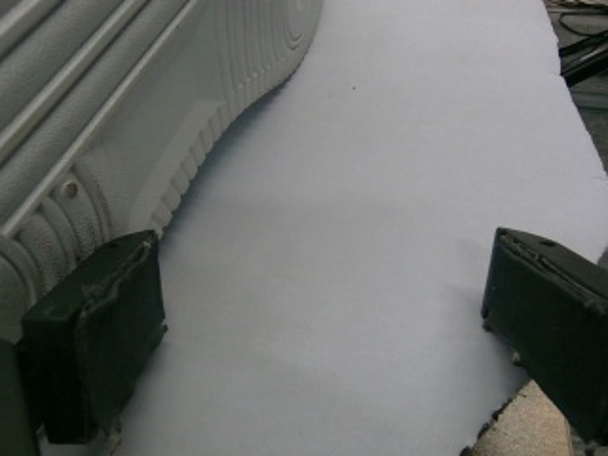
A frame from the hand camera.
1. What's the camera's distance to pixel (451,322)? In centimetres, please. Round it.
10 cm
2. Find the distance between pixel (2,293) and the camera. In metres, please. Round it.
0.06 m
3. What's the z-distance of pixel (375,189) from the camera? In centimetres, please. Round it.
13 cm
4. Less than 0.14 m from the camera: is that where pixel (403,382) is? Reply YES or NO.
YES
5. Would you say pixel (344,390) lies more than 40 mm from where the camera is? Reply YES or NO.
YES
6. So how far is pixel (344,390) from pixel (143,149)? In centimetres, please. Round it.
7 cm
